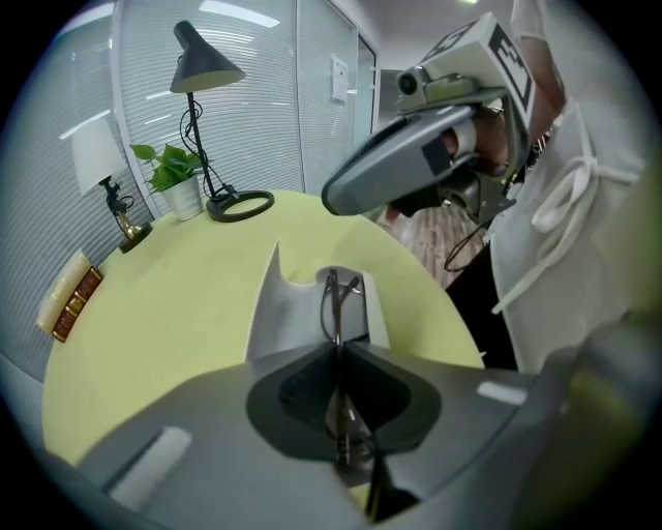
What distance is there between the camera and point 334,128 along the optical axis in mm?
1298

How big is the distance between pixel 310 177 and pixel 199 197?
1.179m

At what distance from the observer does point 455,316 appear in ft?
0.456

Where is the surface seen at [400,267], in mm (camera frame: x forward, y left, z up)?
(191, -86, -4)

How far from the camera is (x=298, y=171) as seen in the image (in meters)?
1.163

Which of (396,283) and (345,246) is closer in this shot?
(396,283)

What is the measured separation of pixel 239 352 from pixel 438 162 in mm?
200

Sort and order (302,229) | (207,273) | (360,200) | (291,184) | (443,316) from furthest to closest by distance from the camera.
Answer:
1. (291,184)
2. (302,229)
3. (207,273)
4. (443,316)
5. (360,200)

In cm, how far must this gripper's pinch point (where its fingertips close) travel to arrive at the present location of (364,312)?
3.8

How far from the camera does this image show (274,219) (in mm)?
279

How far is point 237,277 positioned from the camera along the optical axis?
0.178 m

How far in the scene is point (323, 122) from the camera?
3.721 ft

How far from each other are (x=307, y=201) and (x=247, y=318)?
11.19 inches

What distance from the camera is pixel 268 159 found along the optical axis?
2.891ft

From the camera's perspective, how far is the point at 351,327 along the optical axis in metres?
0.138

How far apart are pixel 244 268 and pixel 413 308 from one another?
0.209 metres

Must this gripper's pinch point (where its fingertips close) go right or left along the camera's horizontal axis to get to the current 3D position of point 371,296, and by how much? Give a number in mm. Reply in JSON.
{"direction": "right", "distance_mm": 28}

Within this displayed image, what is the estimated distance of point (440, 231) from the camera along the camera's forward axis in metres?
1.631

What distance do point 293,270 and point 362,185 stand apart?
0.135m

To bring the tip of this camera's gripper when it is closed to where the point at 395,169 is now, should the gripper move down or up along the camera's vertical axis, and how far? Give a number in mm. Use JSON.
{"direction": "up", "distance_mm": 104}

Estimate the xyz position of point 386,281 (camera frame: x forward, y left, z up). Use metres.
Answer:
(0.176, -0.061, -0.019)

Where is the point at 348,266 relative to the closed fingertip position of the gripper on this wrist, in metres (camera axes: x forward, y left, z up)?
(0.083, -0.009, 0.051)

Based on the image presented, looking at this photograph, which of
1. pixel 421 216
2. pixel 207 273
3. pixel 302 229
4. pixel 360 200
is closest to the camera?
pixel 360 200

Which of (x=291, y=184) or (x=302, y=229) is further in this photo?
(x=291, y=184)

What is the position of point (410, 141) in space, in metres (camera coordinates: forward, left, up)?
(0.062, -0.038, 0.062)
